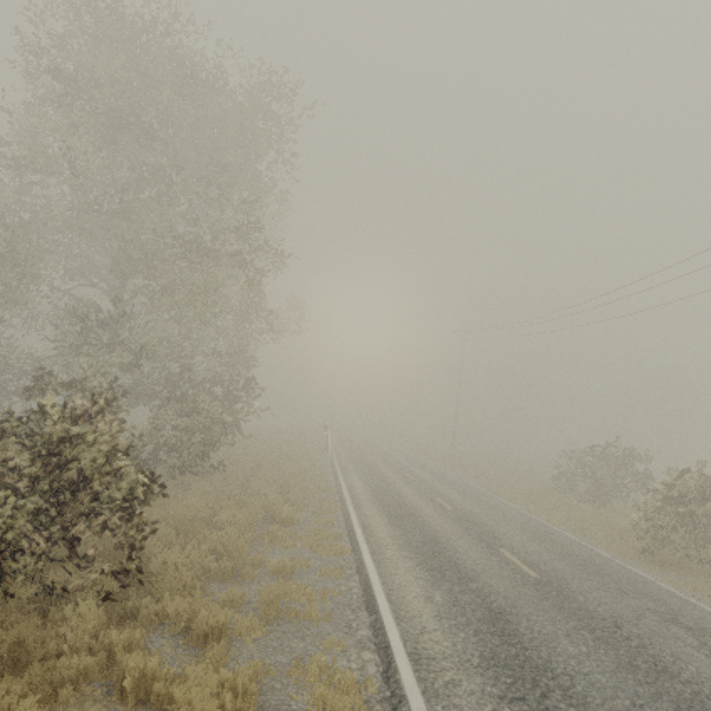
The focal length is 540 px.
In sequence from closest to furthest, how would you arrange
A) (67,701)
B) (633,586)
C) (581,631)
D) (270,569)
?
(67,701) → (581,631) → (270,569) → (633,586)

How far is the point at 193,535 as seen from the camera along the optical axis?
38.2 ft

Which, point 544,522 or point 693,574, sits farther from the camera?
point 544,522

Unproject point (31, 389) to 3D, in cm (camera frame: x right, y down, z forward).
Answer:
(-783, 76, 1313)

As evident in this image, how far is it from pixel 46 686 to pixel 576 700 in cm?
603

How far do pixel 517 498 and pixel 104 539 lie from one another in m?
20.3

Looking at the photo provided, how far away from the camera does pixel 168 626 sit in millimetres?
8063

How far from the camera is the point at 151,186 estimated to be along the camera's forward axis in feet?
61.7

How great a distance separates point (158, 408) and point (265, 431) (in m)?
28.7

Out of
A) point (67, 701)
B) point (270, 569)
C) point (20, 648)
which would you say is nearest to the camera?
point (67, 701)

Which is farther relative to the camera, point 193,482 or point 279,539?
point 193,482

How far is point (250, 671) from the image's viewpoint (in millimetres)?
6419

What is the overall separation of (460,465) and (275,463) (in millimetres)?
18902

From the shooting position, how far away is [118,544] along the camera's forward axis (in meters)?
9.73

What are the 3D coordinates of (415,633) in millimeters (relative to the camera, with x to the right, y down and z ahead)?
(893, 4090, 8478)

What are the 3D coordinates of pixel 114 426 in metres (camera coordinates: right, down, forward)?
(-3.59, 1.02, 8.17)

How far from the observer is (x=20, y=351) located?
23.0 meters

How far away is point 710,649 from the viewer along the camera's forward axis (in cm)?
924

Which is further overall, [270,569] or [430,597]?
[270,569]

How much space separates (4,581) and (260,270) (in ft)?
42.4

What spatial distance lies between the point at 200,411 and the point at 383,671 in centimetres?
1417
